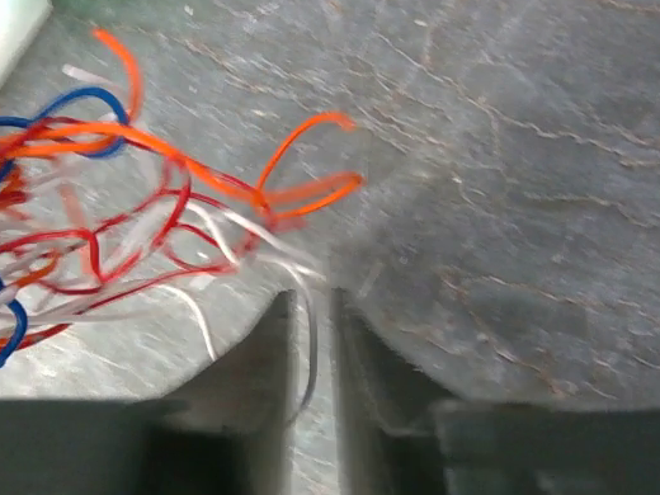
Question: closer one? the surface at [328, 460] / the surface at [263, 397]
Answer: The surface at [263, 397].

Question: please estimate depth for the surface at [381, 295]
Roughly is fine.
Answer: 0.16 m.

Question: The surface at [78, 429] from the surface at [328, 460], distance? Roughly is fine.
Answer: 0.14 m.

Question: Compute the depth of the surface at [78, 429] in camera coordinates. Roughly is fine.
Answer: 0.03 m.

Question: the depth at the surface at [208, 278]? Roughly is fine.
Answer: 0.19 m.

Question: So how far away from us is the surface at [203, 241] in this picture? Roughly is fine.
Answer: 0.19 m.

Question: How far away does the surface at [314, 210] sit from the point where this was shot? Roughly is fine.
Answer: 0.17 m.

